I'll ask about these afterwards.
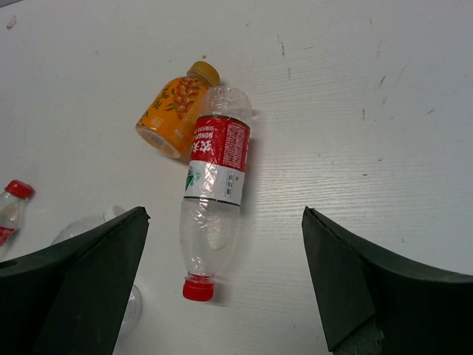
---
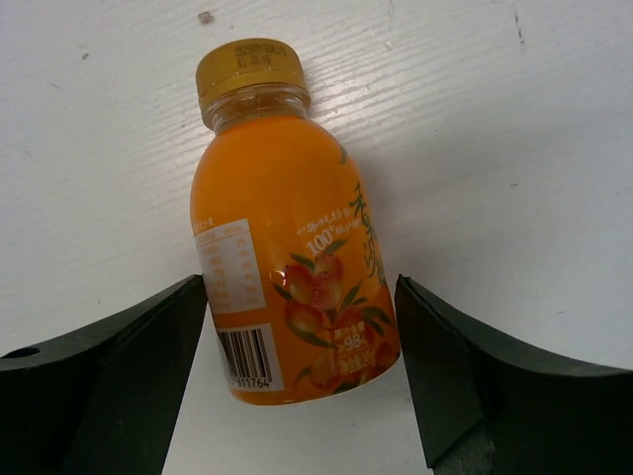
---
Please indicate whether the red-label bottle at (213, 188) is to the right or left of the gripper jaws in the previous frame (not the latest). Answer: Left
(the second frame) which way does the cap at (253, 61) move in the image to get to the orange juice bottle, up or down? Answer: Down
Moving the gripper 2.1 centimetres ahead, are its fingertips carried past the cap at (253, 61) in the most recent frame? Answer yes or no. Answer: No
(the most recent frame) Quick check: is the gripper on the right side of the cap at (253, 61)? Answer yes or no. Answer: Yes
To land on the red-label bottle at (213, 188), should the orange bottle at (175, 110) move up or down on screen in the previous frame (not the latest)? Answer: Down
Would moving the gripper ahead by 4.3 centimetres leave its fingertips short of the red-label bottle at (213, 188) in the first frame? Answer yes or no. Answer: Yes
